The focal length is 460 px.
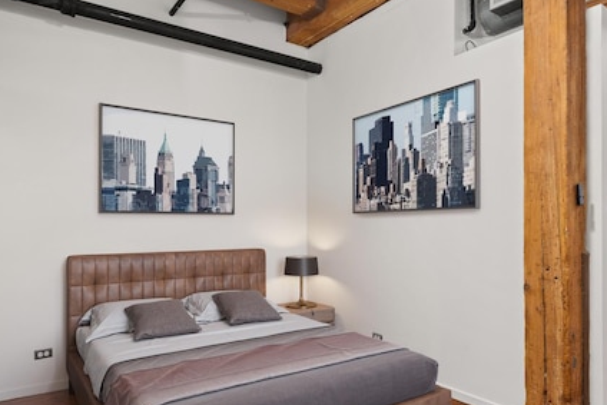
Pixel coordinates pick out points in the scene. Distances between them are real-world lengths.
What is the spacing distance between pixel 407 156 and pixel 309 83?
184cm

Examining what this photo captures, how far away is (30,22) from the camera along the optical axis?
383cm

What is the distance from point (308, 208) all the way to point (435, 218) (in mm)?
1865

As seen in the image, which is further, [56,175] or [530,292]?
[56,175]

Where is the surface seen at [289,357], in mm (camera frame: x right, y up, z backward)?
(-74, -906, -2632)

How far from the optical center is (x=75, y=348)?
12.1 ft

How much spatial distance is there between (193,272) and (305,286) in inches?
52.9

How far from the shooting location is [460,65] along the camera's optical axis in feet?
11.2

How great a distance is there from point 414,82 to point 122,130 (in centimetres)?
254

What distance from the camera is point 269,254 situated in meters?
4.90

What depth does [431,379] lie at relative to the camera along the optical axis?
2671mm

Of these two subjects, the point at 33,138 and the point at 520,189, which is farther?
the point at 33,138

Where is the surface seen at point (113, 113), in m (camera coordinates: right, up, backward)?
(-1.61, 0.75, -4.09)

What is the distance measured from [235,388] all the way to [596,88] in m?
2.61

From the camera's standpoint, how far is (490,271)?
3.11 meters

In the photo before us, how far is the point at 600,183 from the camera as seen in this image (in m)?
2.57

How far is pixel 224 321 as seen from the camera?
3763 millimetres

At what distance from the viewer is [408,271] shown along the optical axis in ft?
12.5

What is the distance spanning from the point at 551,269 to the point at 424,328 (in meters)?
1.34

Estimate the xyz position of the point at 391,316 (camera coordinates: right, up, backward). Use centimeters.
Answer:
(79, -103, -398)

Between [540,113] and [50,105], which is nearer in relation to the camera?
[540,113]
